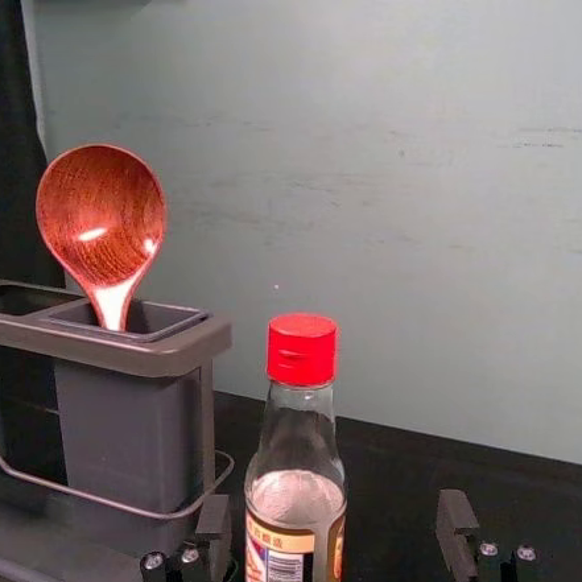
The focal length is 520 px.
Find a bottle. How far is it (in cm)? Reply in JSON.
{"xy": [297, 496], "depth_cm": 22.2}
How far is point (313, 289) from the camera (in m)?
0.808
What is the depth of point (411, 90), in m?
0.684
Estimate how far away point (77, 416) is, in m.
0.245
